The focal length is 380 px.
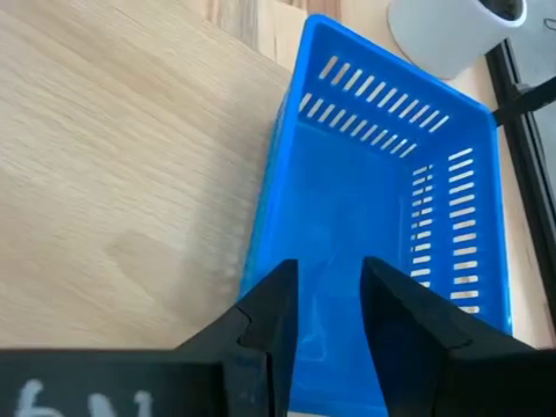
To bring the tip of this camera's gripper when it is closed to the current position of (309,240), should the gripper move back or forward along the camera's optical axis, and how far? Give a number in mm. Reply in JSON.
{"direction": "forward", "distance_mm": 92}

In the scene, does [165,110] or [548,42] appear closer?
[165,110]

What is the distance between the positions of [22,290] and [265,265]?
0.315 ft

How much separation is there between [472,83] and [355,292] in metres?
0.296

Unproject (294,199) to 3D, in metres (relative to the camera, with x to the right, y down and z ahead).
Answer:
(0.009, -0.005, 0.203)

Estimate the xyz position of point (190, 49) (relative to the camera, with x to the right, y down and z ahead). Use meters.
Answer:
(-0.048, -0.087, 0.207)

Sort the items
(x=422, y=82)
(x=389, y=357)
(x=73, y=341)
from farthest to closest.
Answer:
(x=422, y=82)
(x=73, y=341)
(x=389, y=357)

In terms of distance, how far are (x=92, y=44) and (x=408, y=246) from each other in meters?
0.198

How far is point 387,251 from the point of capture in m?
0.219

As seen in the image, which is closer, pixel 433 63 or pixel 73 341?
pixel 73 341

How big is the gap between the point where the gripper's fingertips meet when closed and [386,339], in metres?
0.029

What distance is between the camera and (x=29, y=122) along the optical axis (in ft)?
0.535

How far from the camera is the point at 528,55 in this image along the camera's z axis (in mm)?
2273

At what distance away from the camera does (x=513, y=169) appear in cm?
36.4

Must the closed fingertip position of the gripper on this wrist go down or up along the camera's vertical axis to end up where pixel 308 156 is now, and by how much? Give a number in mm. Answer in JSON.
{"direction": "up", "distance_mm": 48}

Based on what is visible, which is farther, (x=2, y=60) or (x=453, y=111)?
(x=453, y=111)

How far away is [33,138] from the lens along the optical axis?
0.161 m

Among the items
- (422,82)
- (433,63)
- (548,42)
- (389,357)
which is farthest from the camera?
(548,42)

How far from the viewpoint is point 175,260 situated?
0.557 feet

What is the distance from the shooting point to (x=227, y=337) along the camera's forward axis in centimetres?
6.1

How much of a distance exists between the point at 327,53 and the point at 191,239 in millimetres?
108

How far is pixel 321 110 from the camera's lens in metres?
0.209

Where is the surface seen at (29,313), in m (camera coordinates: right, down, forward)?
(-0.093, 0.039, 0.142)

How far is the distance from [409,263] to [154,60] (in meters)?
0.177

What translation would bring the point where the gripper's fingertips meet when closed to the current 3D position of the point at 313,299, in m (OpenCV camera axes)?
(0.003, 0.028, 0.083)

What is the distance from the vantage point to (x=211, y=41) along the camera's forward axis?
0.214 meters

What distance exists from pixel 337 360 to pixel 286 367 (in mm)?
121
